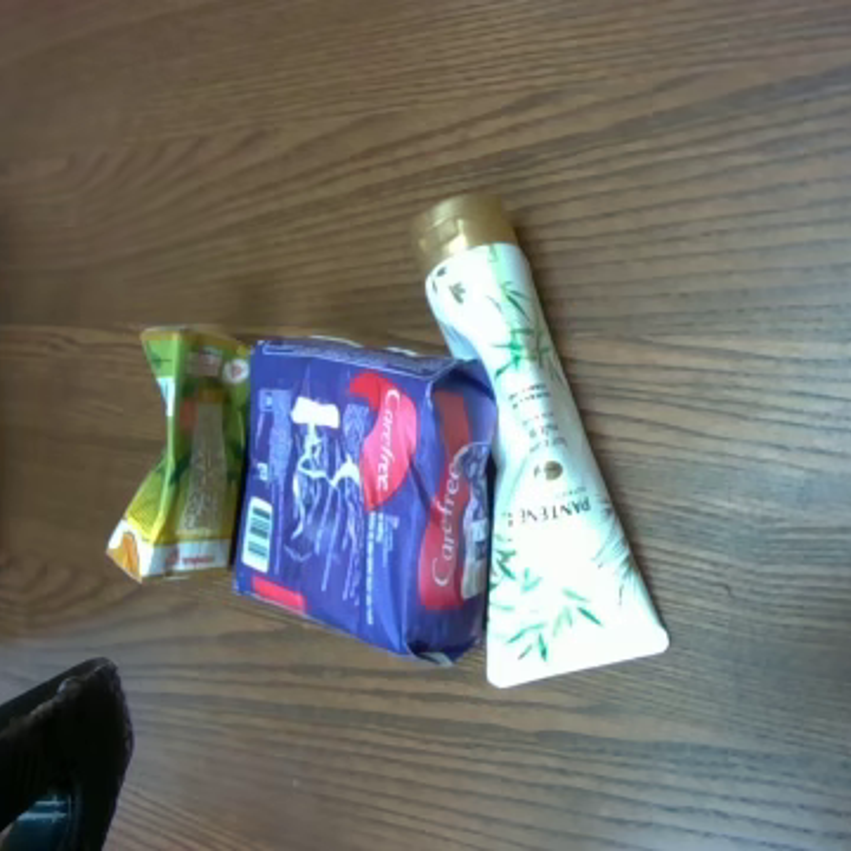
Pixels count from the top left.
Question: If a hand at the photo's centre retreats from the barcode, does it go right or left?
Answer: right

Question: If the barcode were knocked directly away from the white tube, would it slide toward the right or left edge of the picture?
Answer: left

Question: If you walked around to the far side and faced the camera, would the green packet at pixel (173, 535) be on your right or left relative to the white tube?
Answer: right

